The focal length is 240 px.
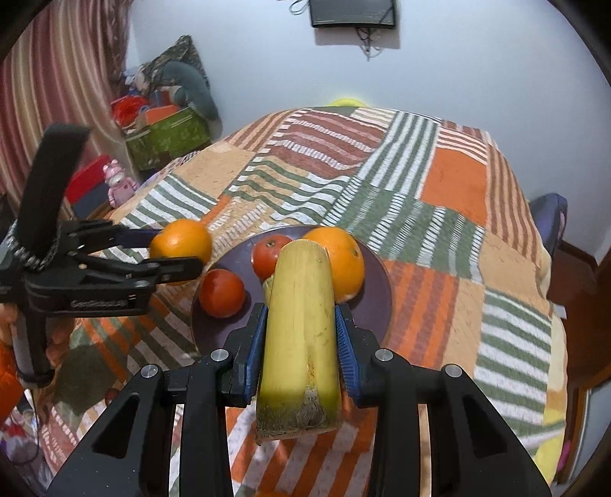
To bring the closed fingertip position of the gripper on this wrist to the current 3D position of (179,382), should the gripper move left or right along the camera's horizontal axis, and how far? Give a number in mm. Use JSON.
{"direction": "left", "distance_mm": 41}

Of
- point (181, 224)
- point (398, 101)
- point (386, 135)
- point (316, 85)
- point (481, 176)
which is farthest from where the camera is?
point (316, 85)

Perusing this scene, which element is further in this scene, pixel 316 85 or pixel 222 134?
pixel 222 134

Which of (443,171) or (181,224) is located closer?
(181,224)

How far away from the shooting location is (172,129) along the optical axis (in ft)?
3.812

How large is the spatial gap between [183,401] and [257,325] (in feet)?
0.147

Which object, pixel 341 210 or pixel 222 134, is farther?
pixel 222 134

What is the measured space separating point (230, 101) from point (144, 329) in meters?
1.517

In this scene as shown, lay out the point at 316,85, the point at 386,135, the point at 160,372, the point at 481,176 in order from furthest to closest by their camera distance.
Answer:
1. the point at 316,85
2. the point at 386,135
3. the point at 481,176
4. the point at 160,372

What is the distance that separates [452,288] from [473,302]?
0.097 ft

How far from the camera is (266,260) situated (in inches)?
8.68

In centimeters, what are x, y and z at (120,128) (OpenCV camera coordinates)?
(-123.6, -86.6, 111.0)

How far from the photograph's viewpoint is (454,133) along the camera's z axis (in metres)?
0.394

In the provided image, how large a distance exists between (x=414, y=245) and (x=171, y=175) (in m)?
0.419

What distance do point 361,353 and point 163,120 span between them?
1.561 metres

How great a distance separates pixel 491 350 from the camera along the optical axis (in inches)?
6.03

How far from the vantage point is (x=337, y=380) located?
3.20 inches

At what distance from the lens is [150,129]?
1.044 metres

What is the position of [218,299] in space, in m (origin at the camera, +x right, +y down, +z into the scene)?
(-0.073, 0.041, 0.204)

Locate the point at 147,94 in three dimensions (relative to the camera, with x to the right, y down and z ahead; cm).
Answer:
(-102.6, -108.5, 108.4)

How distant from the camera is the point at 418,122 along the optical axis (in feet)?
1.383

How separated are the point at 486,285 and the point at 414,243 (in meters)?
0.109

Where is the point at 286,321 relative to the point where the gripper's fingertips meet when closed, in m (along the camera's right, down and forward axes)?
(-0.006, -0.008, -0.033)

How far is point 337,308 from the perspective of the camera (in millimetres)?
110

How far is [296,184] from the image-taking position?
14.49 inches

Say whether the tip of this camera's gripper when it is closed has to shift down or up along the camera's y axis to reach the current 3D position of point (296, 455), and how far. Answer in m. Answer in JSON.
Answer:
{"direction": "down", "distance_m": 0.109}

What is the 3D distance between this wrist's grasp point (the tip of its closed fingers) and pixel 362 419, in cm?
9.6
